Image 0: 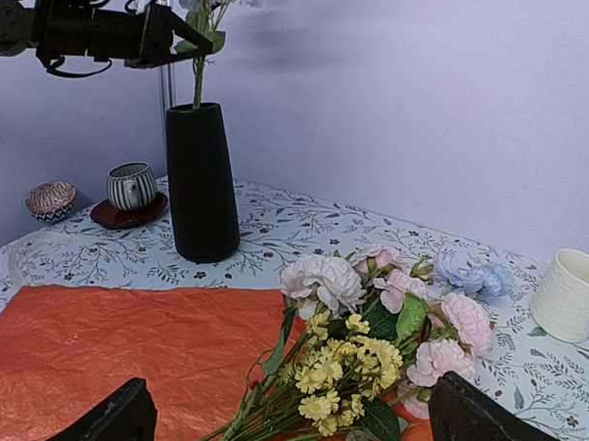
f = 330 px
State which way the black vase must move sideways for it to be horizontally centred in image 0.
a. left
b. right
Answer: b. right
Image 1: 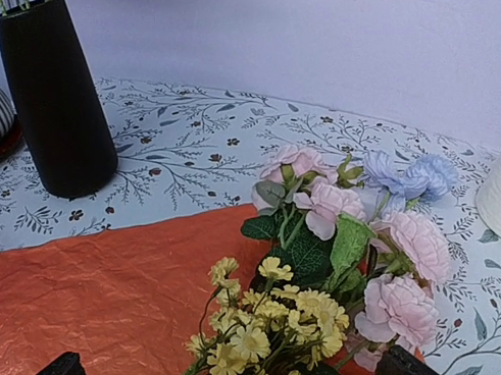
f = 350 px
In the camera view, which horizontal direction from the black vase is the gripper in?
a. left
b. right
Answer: b. right
